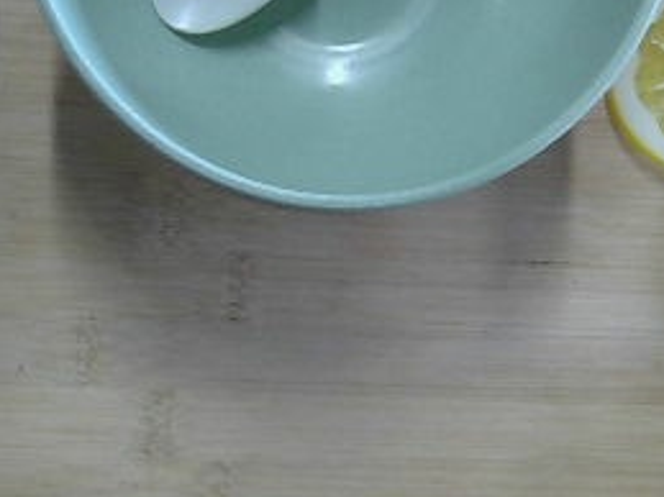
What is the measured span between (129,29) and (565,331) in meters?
0.143

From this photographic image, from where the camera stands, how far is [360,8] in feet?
1.000

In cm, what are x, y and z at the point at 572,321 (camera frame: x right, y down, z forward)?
(6.6, 2.0, 33.0)

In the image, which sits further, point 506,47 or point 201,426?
point 201,426

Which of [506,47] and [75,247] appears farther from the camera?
[75,247]

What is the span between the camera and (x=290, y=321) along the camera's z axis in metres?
0.320

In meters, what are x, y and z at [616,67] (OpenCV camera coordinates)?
(0.059, -0.037, 0.255)

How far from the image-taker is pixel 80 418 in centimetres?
31.3

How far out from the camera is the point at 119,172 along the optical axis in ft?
1.034

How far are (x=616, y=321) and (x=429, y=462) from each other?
65mm

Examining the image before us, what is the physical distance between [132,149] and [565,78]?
0.116m

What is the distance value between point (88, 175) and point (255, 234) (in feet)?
0.153

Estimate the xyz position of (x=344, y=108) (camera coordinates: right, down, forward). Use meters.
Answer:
(0.003, -0.034, 0.294)

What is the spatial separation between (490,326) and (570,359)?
0.024 m

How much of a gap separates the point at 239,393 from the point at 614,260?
109 millimetres

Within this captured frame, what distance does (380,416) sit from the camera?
1.061ft

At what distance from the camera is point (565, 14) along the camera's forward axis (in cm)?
27.8

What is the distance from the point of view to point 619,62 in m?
0.255

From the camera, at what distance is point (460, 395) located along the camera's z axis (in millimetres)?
326

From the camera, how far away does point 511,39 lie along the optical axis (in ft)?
0.940
